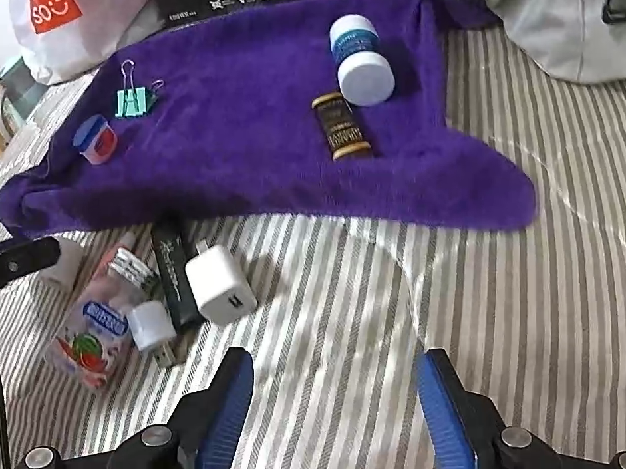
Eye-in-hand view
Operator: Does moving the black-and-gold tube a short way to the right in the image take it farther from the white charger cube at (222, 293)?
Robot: Yes
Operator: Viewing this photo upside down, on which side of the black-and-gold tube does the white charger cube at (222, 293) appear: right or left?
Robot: Right
